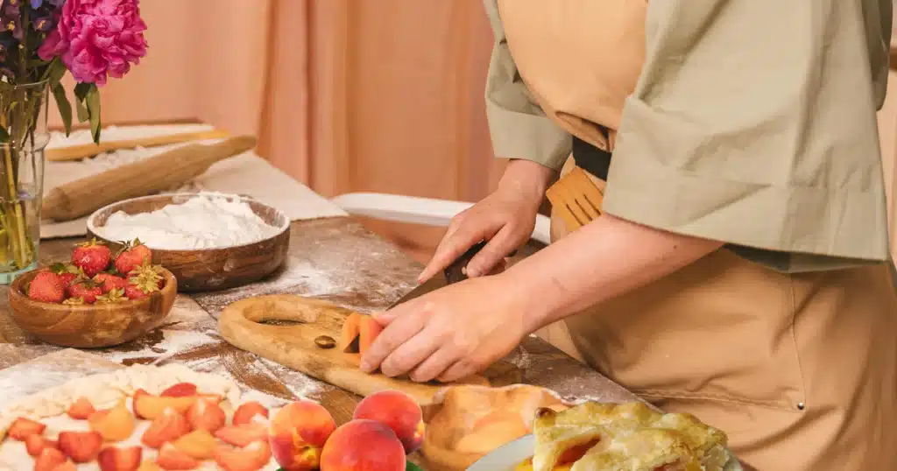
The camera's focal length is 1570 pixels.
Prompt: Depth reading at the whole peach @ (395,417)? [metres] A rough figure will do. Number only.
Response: 1.3

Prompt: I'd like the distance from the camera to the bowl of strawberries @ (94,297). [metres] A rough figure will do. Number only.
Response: 1.6

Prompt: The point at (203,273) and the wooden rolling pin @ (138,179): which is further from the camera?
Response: wooden rolling pin @ (138,179)

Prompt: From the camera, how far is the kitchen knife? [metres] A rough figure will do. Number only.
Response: 1.8

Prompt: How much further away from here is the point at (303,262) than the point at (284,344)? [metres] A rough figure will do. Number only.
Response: 0.3

